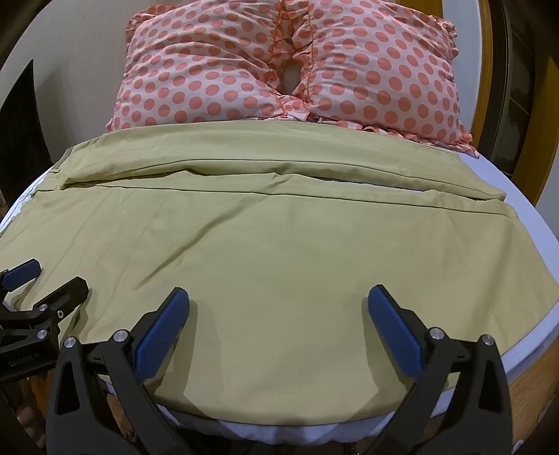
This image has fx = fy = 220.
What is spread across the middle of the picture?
A khaki cloth

Range to the spot @ (265,251)? No need to be exact.
approximately 14 centimetres

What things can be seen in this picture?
Polka-dot pillows, a large khaki cloth spread over a pale surface, and black gripper fingers with blue pads.

The spot at (420,139) and the spot at (175,373): which is further from the camera?
the spot at (420,139)

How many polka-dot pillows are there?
Two

